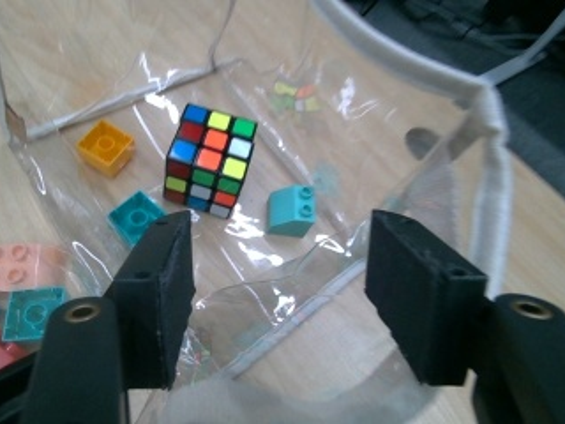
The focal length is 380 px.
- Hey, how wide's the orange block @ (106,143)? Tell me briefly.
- 0.037 m, roughly.
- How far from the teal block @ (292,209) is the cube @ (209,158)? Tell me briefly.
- Roughly 0.075 m.
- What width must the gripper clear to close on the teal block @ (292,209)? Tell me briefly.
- The teal block @ (292,209): about 0.037 m.
